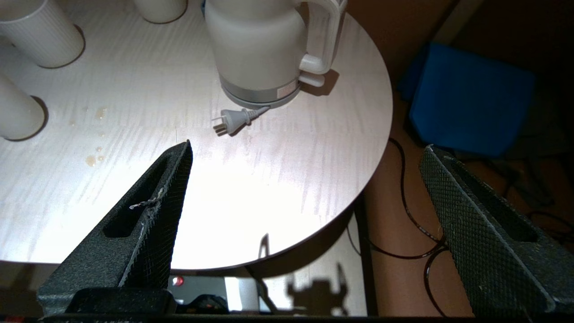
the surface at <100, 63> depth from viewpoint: 508 mm.
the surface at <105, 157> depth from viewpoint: 430 mm.
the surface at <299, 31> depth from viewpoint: 351 mm.
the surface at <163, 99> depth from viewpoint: 473 mm.
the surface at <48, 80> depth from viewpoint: 495 mm.
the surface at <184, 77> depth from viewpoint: 491 mm.
